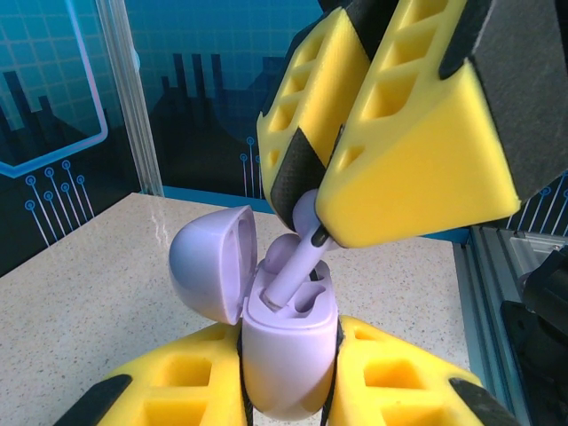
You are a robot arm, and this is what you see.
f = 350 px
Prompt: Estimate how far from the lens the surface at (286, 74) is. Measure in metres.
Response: 0.11 m

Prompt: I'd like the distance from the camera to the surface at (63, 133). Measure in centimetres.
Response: 64 cm

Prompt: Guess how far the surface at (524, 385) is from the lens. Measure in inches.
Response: 15 in

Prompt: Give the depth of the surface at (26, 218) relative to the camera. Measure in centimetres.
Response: 59 cm

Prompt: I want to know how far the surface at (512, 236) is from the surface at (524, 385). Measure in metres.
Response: 0.33 m

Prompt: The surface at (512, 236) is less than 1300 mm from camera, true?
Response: yes

